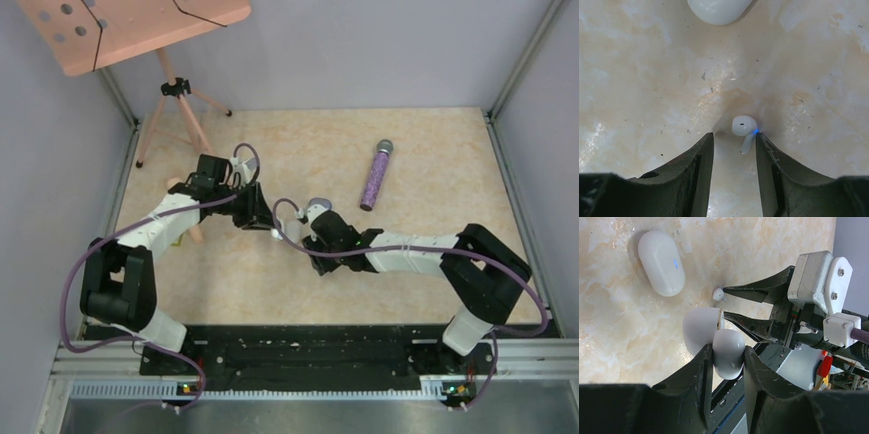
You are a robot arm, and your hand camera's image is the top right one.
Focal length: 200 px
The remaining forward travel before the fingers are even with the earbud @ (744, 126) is 0.6 cm.
